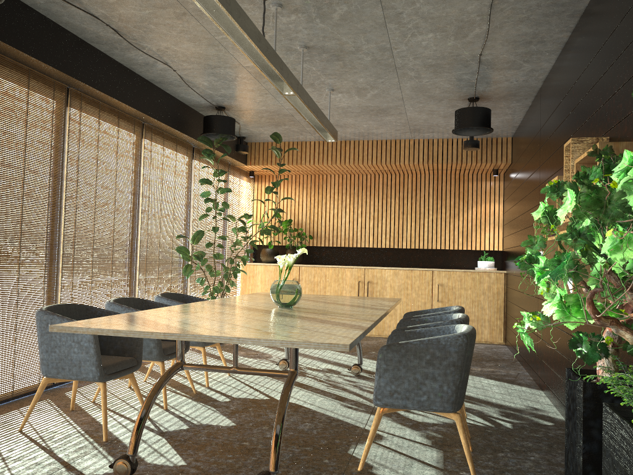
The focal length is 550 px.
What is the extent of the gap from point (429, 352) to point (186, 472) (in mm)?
1716

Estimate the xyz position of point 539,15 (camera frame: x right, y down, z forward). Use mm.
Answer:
(1900, -1884, 4661)

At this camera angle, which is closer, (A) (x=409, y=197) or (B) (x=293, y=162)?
(B) (x=293, y=162)

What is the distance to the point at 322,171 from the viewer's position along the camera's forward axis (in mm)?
10555

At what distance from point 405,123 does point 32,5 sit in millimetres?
5286

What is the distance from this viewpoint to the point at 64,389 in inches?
215

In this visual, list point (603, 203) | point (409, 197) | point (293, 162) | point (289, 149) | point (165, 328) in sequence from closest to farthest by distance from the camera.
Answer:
point (603, 203) < point (165, 328) < point (289, 149) < point (293, 162) < point (409, 197)

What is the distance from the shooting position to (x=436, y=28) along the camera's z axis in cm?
498

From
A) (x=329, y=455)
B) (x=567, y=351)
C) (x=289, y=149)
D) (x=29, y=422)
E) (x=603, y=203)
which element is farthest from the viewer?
(x=289, y=149)

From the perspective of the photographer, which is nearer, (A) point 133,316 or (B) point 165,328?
(B) point 165,328

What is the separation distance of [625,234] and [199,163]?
7.98 m

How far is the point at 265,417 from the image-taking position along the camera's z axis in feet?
15.4

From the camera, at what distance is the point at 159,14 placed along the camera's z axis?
486 cm

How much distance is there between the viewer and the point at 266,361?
23.9 feet

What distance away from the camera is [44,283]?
211 inches

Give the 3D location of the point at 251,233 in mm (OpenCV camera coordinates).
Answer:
(-1327, -82, 11155)

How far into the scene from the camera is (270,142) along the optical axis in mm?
10011

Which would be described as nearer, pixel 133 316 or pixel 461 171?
pixel 133 316

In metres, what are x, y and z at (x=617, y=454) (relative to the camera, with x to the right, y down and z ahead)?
(0.98, 0.71, 1.79)

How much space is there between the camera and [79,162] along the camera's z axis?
19.1 ft

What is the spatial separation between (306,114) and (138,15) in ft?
6.10

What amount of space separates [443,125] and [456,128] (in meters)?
1.60

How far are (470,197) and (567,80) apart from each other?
528cm
